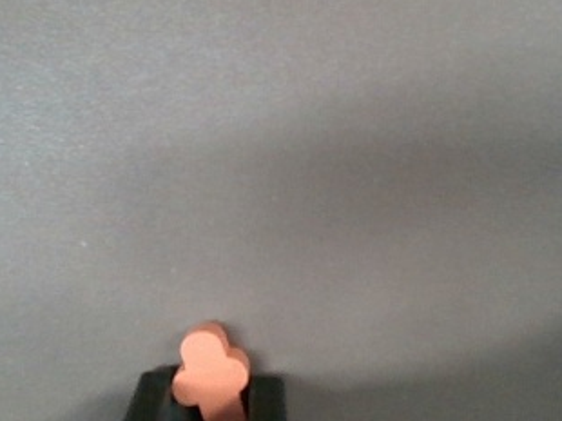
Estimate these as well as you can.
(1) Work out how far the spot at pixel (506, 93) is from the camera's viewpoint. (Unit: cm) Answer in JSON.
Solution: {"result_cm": 15.2}
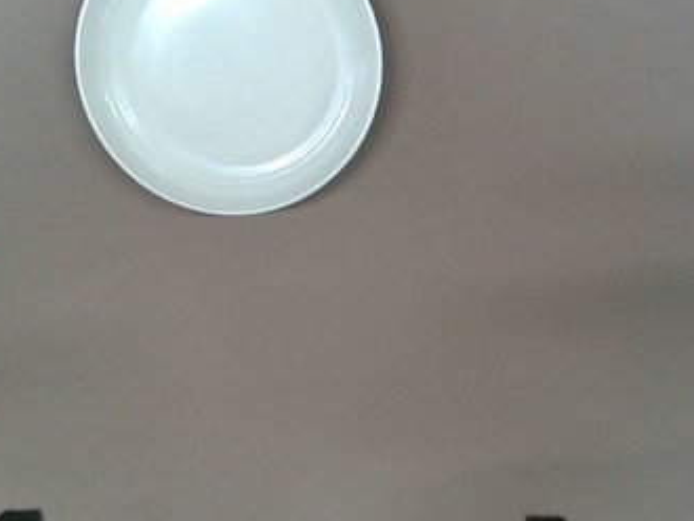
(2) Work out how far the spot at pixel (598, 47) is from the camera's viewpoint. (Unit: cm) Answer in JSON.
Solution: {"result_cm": 54.3}
